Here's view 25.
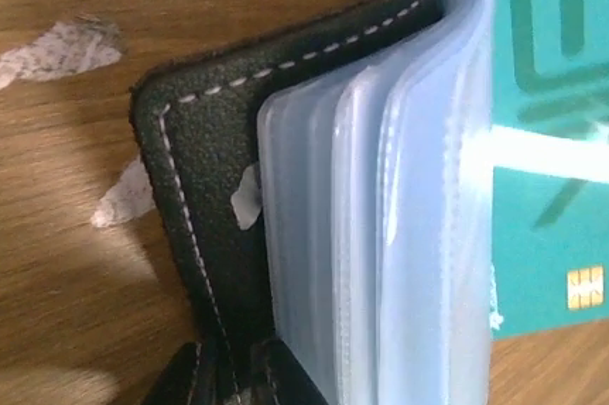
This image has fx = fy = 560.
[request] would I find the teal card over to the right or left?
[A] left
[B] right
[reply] B
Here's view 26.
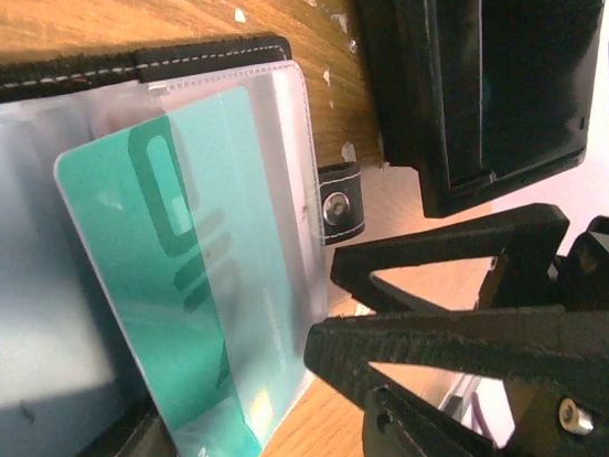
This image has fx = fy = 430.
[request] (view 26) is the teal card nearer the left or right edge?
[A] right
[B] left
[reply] B
